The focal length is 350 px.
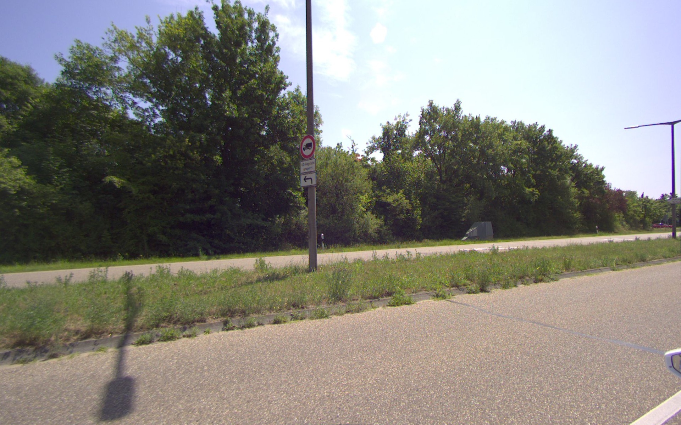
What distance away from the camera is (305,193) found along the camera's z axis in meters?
29.1

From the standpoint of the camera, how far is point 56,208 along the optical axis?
15873 millimetres

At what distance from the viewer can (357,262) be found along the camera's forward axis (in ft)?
29.5

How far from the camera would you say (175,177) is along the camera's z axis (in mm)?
17130

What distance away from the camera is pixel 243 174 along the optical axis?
2268 centimetres

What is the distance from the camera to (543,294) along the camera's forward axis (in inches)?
265

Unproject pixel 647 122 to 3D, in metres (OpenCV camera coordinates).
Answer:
(24.15, -7.08, 27.72)

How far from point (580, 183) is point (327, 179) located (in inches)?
1616

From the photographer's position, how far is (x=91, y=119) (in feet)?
71.2

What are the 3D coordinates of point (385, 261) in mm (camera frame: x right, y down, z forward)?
(1213, 1301, 10148)

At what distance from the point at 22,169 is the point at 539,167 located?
46.0 metres

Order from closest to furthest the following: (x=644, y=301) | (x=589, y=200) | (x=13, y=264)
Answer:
(x=644, y=301) < (x=13, y=264) < (x=589, y=200)

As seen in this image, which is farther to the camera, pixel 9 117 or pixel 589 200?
pixel 589 200

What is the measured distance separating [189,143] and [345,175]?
41.9 feet

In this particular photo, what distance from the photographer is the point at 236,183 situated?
79.4 feet

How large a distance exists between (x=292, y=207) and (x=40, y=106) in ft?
47.5

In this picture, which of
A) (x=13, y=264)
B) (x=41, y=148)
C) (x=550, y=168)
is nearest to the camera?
(x=13, y=264)

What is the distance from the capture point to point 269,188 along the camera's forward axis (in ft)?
79.5

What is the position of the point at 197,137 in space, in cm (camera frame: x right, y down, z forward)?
(-744, -378, 1783)

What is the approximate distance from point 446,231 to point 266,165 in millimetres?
16991

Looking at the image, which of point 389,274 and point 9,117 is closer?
point 389,274

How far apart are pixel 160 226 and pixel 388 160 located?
18792 millimetres

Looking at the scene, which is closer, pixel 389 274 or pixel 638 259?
pixel 389 274
